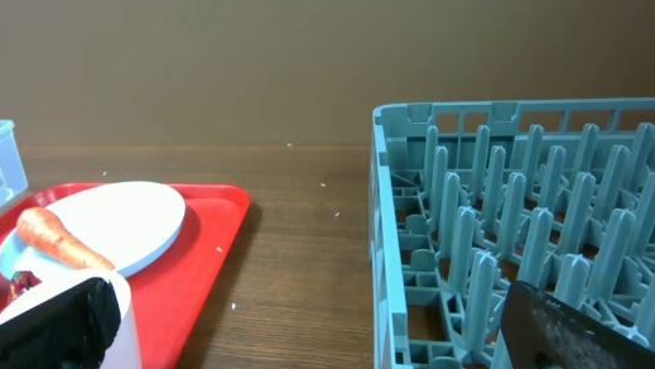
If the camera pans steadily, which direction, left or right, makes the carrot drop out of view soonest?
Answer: Right.
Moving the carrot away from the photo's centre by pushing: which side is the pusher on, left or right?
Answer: Right.
